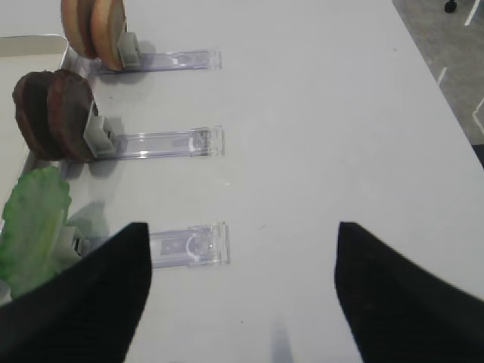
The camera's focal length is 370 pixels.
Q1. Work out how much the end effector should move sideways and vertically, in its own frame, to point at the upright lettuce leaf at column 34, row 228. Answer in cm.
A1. To center the upright lettuce leaf at column 34, row 228 on the tool axis, the gripper moves 14.8 centimeters to the left and 6.8 centimeters down.

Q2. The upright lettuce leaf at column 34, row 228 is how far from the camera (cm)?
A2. Looking through the camera, the upright lettuce leaf at column 34, row 228 is about 26.6 centimeters away.

